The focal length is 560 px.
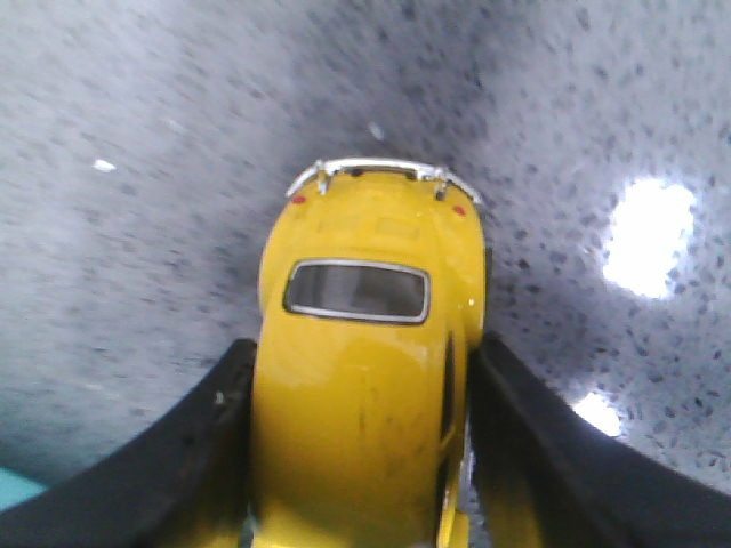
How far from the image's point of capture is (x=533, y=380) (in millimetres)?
97

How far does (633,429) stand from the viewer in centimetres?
12.6

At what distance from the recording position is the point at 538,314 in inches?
4.95

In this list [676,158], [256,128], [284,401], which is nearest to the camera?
[284,401]

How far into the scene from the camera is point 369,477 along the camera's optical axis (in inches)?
3.59

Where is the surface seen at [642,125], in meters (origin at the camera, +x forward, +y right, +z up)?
(0.115, 0.056, 0.025)

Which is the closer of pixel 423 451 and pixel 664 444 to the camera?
pixel 423 451

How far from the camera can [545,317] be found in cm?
12.5

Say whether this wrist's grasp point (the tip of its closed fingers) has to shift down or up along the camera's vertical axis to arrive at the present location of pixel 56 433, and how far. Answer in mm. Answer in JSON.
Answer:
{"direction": "down", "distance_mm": 21}

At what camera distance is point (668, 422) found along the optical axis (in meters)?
0.12

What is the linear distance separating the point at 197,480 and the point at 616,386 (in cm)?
9.6

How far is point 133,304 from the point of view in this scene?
15.3cm

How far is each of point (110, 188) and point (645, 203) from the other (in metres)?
0.13

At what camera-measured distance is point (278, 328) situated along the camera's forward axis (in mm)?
97

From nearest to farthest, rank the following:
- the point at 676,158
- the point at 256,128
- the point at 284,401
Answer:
the point at 284,401, the point at 676,158, the point at 256,128

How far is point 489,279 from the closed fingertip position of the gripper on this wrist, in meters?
0.04

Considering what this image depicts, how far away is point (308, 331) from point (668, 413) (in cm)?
8.4

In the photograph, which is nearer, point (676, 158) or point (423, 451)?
point (423, 451)

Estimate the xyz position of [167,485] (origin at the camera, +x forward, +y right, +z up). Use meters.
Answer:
(0.063, -0.022, -0.026)

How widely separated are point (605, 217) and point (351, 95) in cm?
6.1

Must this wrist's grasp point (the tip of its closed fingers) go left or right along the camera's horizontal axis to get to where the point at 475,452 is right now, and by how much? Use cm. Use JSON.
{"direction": "right", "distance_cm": 2.0}

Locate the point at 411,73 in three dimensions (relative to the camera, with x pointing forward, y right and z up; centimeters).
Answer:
(12.4, 1.0, 3.9)

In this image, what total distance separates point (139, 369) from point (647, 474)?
13.1cm

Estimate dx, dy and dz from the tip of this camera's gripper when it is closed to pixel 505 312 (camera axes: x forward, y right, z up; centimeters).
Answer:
(1.1, 3.2, 1.9)

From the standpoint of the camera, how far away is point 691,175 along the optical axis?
114 millimetres
